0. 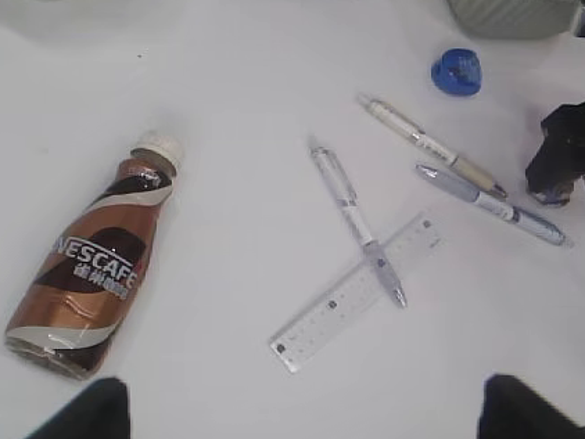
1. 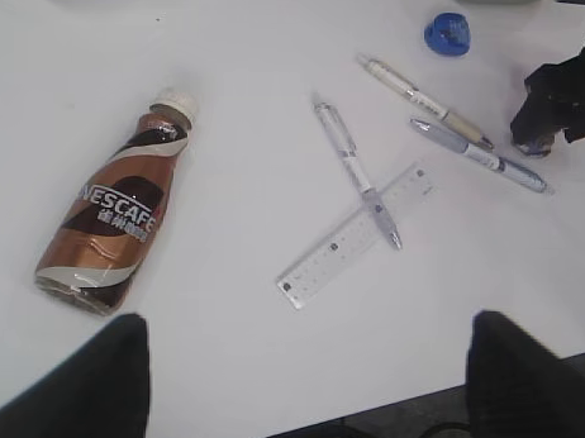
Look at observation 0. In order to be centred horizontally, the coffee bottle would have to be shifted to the right.
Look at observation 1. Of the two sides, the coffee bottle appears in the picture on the left.
